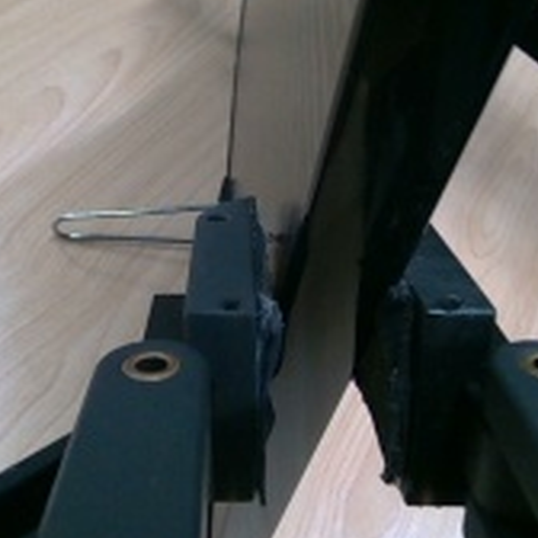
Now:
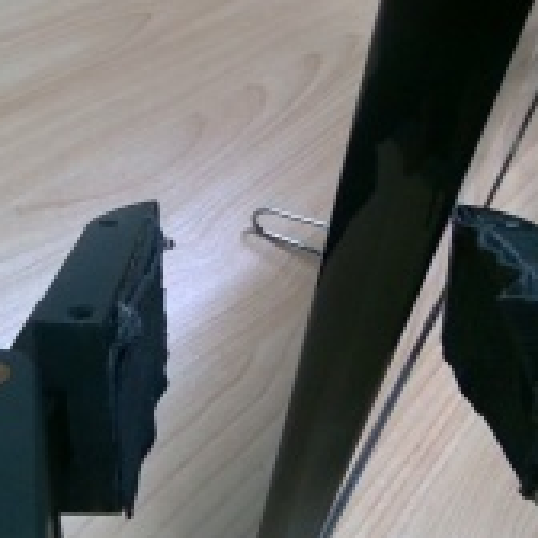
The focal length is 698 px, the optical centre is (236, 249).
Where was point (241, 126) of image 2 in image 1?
[39, 131]
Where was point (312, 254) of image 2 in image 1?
[120, 253]
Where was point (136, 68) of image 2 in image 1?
out of view
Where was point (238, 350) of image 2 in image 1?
[47, 360]
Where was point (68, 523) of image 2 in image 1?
out of view
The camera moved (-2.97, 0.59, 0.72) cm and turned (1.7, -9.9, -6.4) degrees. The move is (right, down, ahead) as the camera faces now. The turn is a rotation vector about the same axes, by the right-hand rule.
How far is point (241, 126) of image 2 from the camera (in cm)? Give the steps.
Same point in image 1: (39, 131)
Lens distortion: small
Without the rotation = (39, 131) rotated by (-1.7, 9.9, 6.4) degrees = (177, 142)
Parallax in x = 177 - 241 = -64 px
Pixels from centre = 177 - 236 = -59 px
Depth = (focal length · move right - pixels from centre · move ahead) / parallax = (698 · (-2.97) - (-59) · 0.72) / (-64) = (-2073.06 - (-42.48)) / (-64) = -2030.58 / (-64) = 31.7 cm
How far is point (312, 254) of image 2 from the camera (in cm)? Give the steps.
Same point in image 1: (120, 253)
Lens distortion: small
Without the rotation = (120, 253) rotated by (-1.7, 9.9, 6.4) degrees = (241, 267)
Parallax in x = 241 - 312 = -71 px
Pixels from centre = 241 - 236 = 5 px
Depth = (focal length · move right - pixels from centre · move ahead) / parallax = (698 · (-2.97) - 5 · 0.72) / (-71) = (-2073.06 - 3.6) / (-71) = -2076.66 / (-71) = 29.2 cm
